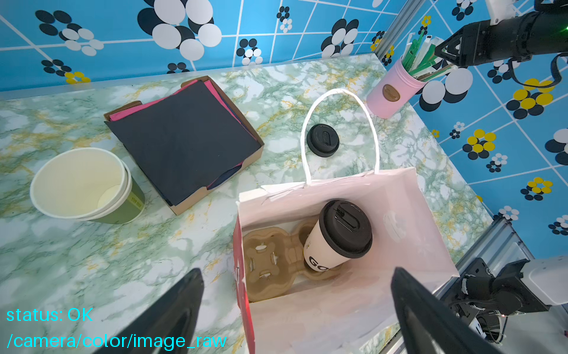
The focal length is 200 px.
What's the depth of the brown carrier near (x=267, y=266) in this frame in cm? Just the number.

33.5

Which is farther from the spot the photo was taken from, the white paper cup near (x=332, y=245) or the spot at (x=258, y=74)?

spot at (x=258, y=74)

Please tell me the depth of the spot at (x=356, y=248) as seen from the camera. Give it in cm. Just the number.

25.7

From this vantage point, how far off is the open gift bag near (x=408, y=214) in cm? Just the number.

27.4

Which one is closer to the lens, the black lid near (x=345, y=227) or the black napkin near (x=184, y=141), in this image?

black lid

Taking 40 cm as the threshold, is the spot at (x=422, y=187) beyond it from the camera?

Yes

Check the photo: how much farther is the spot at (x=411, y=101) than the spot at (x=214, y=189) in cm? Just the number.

38.9

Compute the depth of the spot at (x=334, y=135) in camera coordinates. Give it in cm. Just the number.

47.1

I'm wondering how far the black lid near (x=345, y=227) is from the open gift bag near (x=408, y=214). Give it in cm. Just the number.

9.0

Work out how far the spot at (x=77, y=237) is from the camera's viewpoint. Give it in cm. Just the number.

27.5

